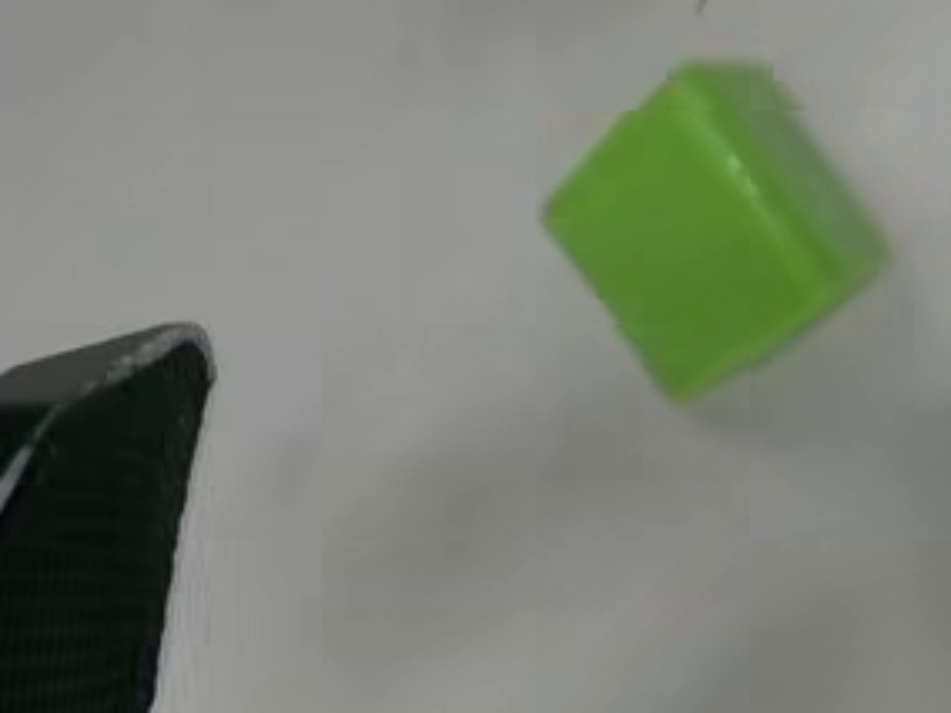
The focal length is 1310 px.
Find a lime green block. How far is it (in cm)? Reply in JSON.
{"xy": [711, 222], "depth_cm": 13.8}
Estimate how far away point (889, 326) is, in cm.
15.4
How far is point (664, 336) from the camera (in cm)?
14.5
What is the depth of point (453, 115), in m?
0.16
